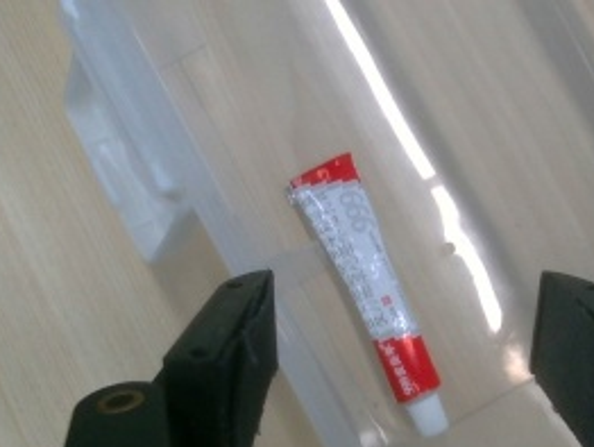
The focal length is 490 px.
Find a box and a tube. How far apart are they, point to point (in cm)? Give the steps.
Box: at (592, 139), depth ~ 23.4 cm
Tube: at (329, 194), depth ~ 21.5 cm
Offset in the image plane ~ 12.7 cm
Depth offset = 23.4 - 21.5 = 1.9 cm
Total distance = sqrt(offset in the image plane**2 + depth offset**2) = sqrt(12.7**2 + 1.9**2) = 12.8 cm
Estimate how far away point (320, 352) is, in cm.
22.7
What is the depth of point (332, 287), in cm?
22.9
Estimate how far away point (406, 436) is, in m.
0.227
